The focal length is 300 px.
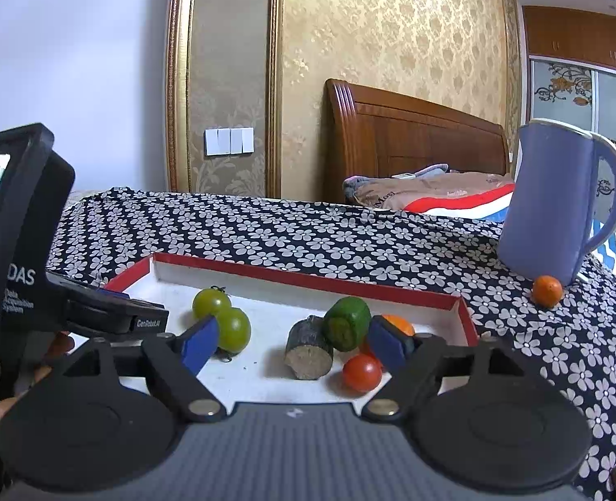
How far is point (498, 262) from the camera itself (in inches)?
15.80

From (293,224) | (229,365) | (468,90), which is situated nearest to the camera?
(229,365)

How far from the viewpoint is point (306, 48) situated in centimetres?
102.7

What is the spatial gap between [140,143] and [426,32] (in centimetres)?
159.9

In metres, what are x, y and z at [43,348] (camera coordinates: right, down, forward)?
(-0.127, 0.049, 0.100)

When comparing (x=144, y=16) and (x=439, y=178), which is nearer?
(x=144, y=16)

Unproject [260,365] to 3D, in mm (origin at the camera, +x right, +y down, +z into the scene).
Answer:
(-35, 88, 217)

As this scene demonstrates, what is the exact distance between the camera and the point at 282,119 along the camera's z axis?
41.09 inches

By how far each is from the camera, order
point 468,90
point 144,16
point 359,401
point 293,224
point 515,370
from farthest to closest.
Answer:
point 468,90 → point 144,16 → point 293,224 → point 359,401 → point 515,370

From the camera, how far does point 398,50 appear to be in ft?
4.145

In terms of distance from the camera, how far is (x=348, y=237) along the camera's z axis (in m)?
0.459

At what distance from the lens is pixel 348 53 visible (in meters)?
1.134

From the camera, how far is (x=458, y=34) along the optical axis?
57.08 inches

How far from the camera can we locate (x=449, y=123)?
1.541m

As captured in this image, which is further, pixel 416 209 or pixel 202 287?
pixel 416 209

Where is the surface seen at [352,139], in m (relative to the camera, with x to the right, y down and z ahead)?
(0.180, -0.445, 1.159)

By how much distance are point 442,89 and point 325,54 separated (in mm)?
886

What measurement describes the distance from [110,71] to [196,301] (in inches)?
38.22

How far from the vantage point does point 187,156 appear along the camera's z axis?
91.4 cm

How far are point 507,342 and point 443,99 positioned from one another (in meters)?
1.794

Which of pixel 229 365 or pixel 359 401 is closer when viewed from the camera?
pixel 359 401

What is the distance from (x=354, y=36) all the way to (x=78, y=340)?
4.733ft

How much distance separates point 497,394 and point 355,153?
3.979 feet
